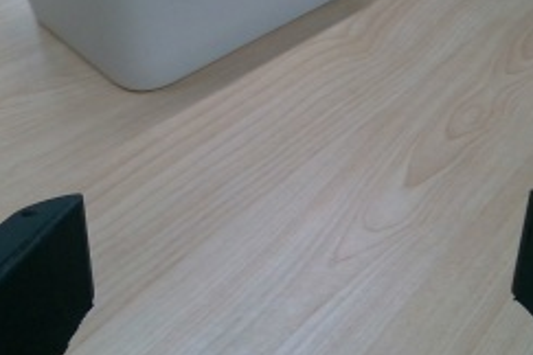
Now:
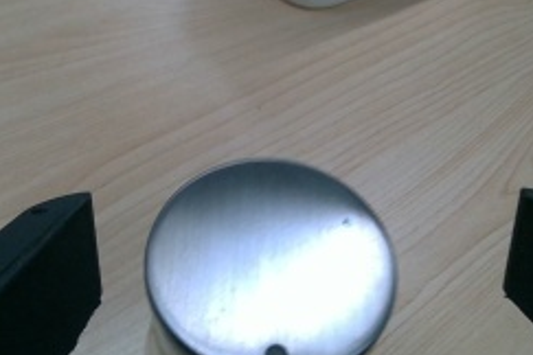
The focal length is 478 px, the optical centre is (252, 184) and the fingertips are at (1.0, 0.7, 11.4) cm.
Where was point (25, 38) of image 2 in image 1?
out of view
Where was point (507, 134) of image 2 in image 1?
[339, 195]
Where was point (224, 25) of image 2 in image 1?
[54, 123]
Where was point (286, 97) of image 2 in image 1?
[112, 193]
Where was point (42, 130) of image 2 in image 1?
out of view
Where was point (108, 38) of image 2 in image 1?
out of view
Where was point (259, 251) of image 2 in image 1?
out of view
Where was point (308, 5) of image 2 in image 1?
[140, 88]
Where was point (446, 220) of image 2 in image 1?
[271, 303]
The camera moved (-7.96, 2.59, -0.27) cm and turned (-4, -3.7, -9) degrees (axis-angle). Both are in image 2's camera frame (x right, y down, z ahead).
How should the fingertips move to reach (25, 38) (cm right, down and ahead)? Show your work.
Match in image 1: out of view, so can't triangulate
Depth by eye ≈ 28.8 cm
Right of the camera ≈ -13.8 cm
Down from the camera ≈ -8.9 cm
Offset = (right, down, depth) - fingertips = (-13.8, -8.9, 28.8) - (1.0, 0.7, 11.4) = (-14.8, -9.6, 17.4) cm
Is that point where the fingertips would close? no
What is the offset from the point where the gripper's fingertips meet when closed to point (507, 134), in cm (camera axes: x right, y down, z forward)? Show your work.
Match in image 1: (339, 195)
Lens distortion: small
Corrected for the turn = (339, 195) rotated by (4, 3.7, 9) degrees = (371, 178)
Disparity in x = 371 - 507 = -136 px
Pixels from centre = 371 - 252 = 119 px
Depth = (focal length * move right - pixels from centre * move ahead) / disparity = (478 * (-7.96) - 119 * (-0.27)) / (-136) = (-3804.88 - (-32.13)) / (-136) = -3772.75 / (-136) = 27.7 cm
Right of the camera = (x - centre x) * depth / focal length = (507 - 252) * 27.7 / 478 = 14.8 cm
Down from the camera = (y - centre y) * depth / focal length = (134 - 184) * 27.7 / 478 = -2.9 cm
Offset = (right, down, depth) - fingertips = (14.8, -2.9, 27.7) - (1.0, 0.7, 11.4) = (13.8, -3.6, 16.3) cm
Is that point where the fingertips would close? no
